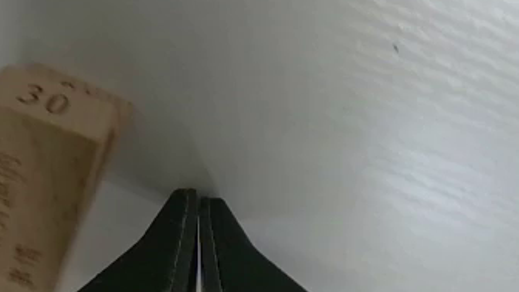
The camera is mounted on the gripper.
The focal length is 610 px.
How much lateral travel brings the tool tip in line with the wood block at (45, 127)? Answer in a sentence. Relative to the jaws, the side-to-side position of the wood block at (45, 127) is 2.7 cm left.
